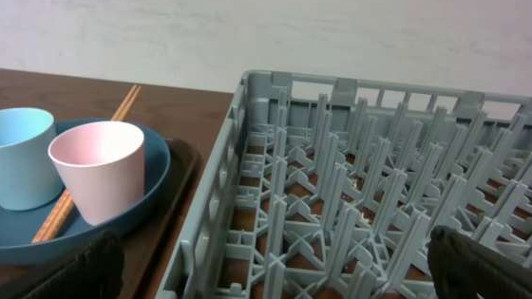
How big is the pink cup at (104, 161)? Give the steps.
Physical size ≈ 9.0 cm
Opposite edges: (85, 124), (129, 207)
Size in pixels = √((129 − 85)² + (207 − 124)²) = 94 px
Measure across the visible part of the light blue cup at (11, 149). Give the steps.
Physical size ≈ 10.0 cm
Opposite edges: (6, 109), (19, 209)
Size in pixels = √((19 − 6)² + (209 − 109)²) = 101 px
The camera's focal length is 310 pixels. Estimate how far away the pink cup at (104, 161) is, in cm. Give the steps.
Distance = focal length × physical size ÷ size in pixels = 310 × 9.0 ÷ 94 = 29.7 cm
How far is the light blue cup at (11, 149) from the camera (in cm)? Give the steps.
Distance = focal length × physical size ÷ size in pixels = 310 × 10.0 ÷ 101 = 30.7 cm
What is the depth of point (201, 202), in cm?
20.4
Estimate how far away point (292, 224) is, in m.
0.299
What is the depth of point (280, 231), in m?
0.241
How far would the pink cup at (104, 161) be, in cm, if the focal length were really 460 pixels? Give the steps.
Distance = focal length × physical size ÷ size in pixels = 460 × 9.0 ÷ 94 = 44.0 cm
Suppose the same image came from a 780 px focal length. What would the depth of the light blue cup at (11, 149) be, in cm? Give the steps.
Distance = focal length × physical size ÷ size in pixels = 780 × 10.0 ÷ 101 = 77.2 cm
